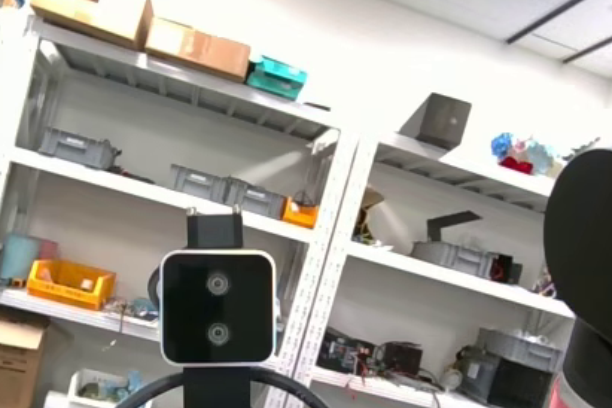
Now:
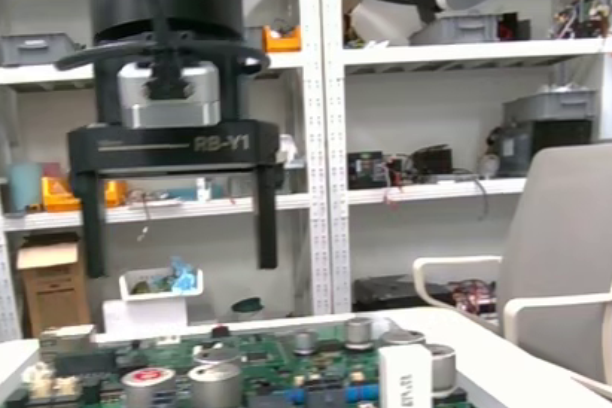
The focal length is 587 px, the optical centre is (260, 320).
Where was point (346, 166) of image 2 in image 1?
[320, 343]
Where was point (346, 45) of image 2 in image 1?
[354, 237]
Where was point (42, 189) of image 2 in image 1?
[30, 270]
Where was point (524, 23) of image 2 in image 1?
[517, 266]
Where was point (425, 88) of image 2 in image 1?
[414, 290]
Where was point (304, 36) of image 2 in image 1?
[320, 217]
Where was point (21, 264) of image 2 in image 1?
out of view
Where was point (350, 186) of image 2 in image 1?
[318, 363]
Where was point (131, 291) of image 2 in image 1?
[80, 390]
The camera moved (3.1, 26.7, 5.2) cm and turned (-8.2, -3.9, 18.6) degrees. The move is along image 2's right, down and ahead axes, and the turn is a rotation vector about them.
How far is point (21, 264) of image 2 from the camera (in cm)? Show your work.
Match in image 1: out of view, so can't triangulate
Estimated depth ≈ 229.2 cm
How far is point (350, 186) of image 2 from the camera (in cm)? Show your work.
Match in image 1: (318, 363)
Lens distortion: small
Without the rotation = (318, 363) rotated by (8.2, 3.9, -18.6) degrees = (355, 253)
Shift in y = 253 - 186 = 67 px
Pixels from centre = 253 - 320 = -67 px
Depth = (focal length * move down - pixels from centre * move ahead) / shift = (587 * 26.7 - (-67) * 5.2) / 67 = (15672.9 - (-348.4)) / 67 = 16021.3 / 67 = 239.1 cm
